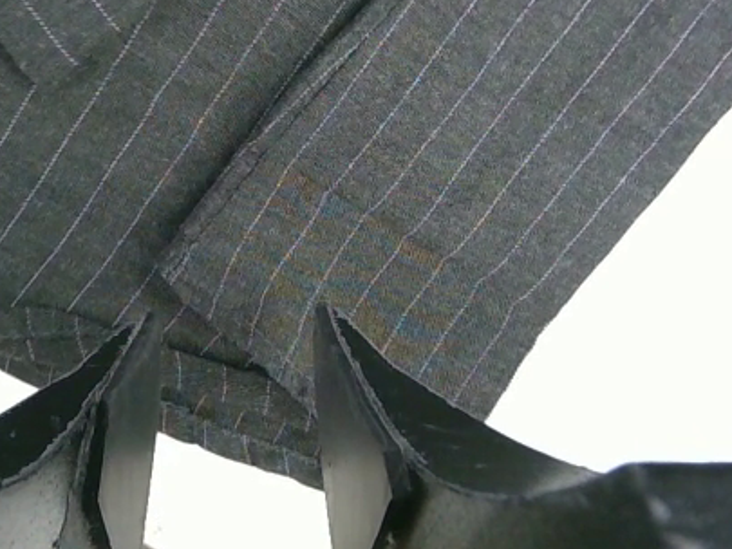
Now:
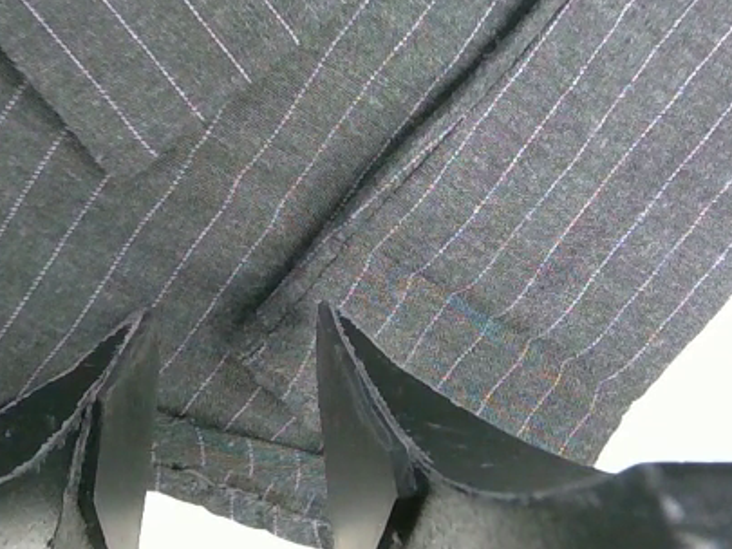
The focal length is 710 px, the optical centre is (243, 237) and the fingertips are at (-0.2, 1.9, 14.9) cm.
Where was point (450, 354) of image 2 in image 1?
[367, 273]
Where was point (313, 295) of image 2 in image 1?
[232, 208]
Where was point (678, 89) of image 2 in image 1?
[575, 15]
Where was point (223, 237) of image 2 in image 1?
[145, 149]
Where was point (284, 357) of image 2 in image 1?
[206, 269]
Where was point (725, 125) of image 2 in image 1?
[621, 50]
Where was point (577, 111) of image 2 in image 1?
[475, 33]
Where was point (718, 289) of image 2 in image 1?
[622, 212]
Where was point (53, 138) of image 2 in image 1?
out of view
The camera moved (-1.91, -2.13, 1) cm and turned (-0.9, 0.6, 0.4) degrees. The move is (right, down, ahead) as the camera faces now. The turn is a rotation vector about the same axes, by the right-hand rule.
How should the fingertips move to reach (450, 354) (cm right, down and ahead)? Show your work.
Match in image 1: (367, 273)
Lens distortion: small
Without the rotation = (367, 273) rotated by (0.9, -0.6, -0.4) degrees = (359, 261)
Shift in y = 261 - 354 = -93 px
Pixels from centre = 261 - 237 = 24 px
Depth = (focal length * move down - pixels from centre * move ahead) / shift = (710 * (-2.13) - 24 * 1) / (-93) = (-1512.3 - 24) / (-93) = -1536.3 / (-93) = 16.5 cm
Right of the camera = (x - centre x) * depth / focal length = (450 - 243) * 16.5 / 710 = 4.8 cm
Down from the camera = (y - centre y) * depth / focal length = (354 - 237) * 16.5 / 710 = 2.7 cm
From the fingertips = (right, down, depth) - fingertips = (4.8, 2.7, 16.5) - (-0.2, 1.9, 14.9) = (5.0, 0.8, 1.6) cm
Is that point where the fingertips would close? no
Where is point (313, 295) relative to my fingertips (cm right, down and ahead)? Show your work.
Match in image 1: (232, 208)
Lens distortion: small
Without the rotation = (232, 208) rotated by (0.9, -0.6, -0.4) degrees = (224, 197)
Shift in y = 197 - 295 = -98 px
Pixels from centre = 197 - 237 = -40 px
Depth = (focal length * move down - pixels from centre * move ahead) / shift = (710 * (-2.13) - (-40) * 1) / (-98) = (-1512.3 - (-40)) / (-98) = -1472.3 / (-98) = 15.0 cm
Right of the camera = (x - centre x) * depth / focal length = (313 - 243) * 15.0 / 710 = 1.5 cm
Down from the camera = (y - centre y) * depth / focal length = (295 - 237) * 15.0 / 710 = 1.2 cm
From the fingertips = (right, down, depth) - fingertips = (1.5, 1.2, 15.0) - (-0.2, 1.9, 14.9) = (1.7, -0.7, 0.1) cm
Is that point where the fingertips would close? maybe
